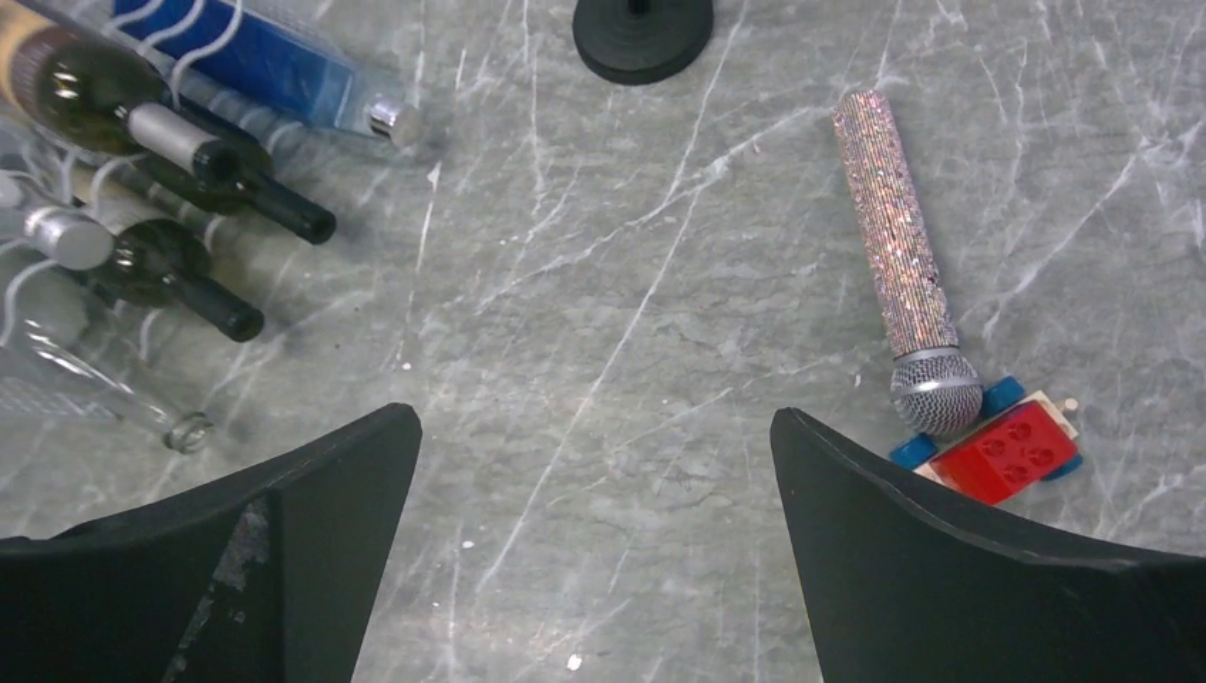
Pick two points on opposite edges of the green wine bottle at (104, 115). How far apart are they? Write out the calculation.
Physical span ≈ 7.1 cm
Edges: (88, 149), (136, 54)
Span in the image = √((136 − 88)² + (149 − 54)²) = 106 px
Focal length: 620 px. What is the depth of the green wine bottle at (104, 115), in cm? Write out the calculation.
Distance = focal length × physical span ÷ span in the image = 620 × 7.1 ÷ 106 = 41.5 cm
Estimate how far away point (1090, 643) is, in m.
0.054
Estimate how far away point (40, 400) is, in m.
0.470
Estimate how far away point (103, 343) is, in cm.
48.9
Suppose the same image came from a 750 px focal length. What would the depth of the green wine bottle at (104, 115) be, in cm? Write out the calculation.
Distance = focal length × physical span ÷ span in the image = 750 × 7.1 ÷ 106 = 50.2 cm
